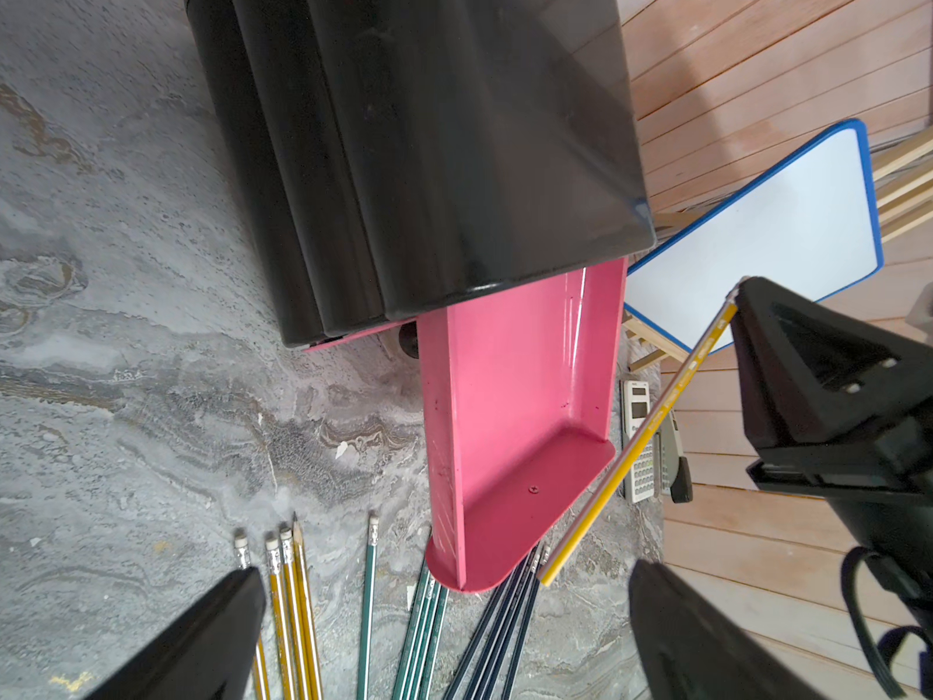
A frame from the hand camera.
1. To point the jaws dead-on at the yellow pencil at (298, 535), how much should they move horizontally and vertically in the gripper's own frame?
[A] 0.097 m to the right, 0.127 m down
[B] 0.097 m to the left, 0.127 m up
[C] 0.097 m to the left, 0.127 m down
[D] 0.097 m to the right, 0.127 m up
C
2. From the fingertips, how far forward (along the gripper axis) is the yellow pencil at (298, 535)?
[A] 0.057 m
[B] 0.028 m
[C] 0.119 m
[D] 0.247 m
C
